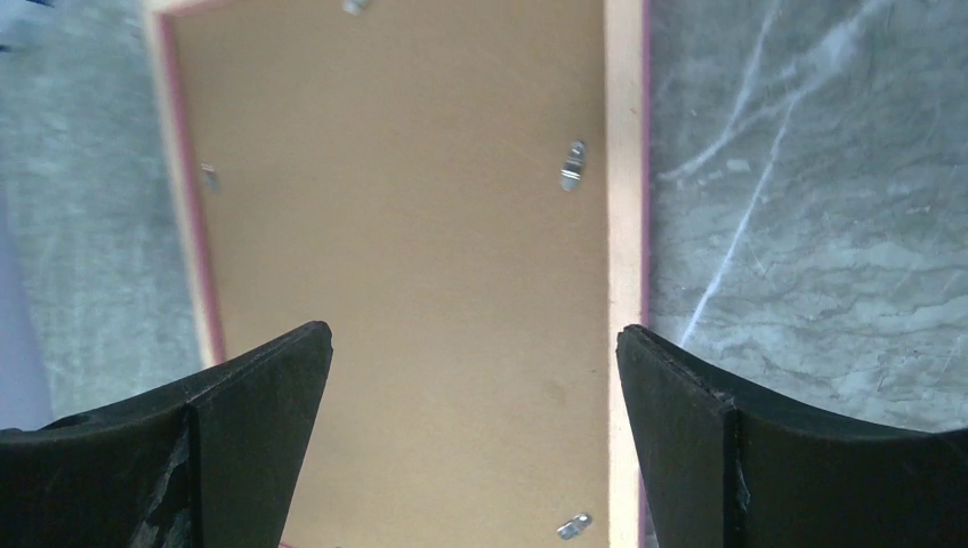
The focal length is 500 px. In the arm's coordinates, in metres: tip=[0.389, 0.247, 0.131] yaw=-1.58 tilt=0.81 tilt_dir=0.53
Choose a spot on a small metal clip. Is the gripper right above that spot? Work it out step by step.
Small metal clip: pixel (573, 168)
Going straight down, the gripper lands at: (593, 267)
Offset right in the image ≈ -0.011 m
Offset up in the image ≈ 0.049 m
Image right, in the arm's axes = (cos(yaw), sin(yaw)) = (cos(-1.58), sin(-1.58)) = (-0.009, -1.000)
Image up, in the arm's axes = (-sin(yaw), cos(yaw)) = (1.000, -0.009)
Move = offset right × image right + offset up × image up = -0.011 × (-0.009, -1.000) + 0.049 × (1.000, -0.009) = (0.049, 0.011) m
Target = tip + move = (0.389, 0.247) + (0.049, 0.011) = (0.438, 0.258) m
Distance to move = √(0.049² + 0.011²) = 0.050 m
Lined up (within 0.02 m)? 0.050 ≥ 0.02, so no
